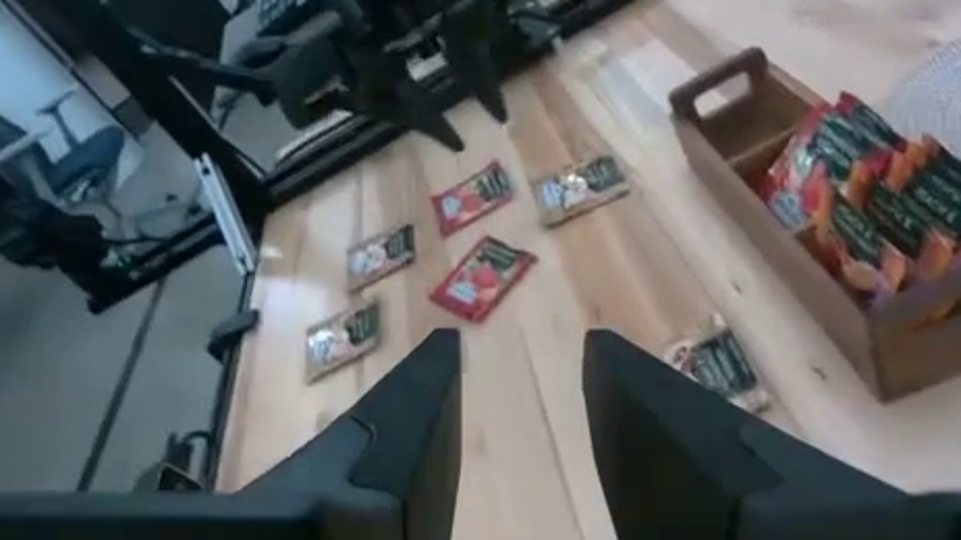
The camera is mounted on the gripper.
How far across, left or right, is the tray at (955, 308) from the jaws?
[A] right by 8.2 inches [B] left by 8.2 inches
A
In the direction the gripper is pointing, how far off is the tray at (955, 308)?
[A] 6.6 inches [B] 4.3 inches [C] 10.3 inches [D] 15.9 inches
A
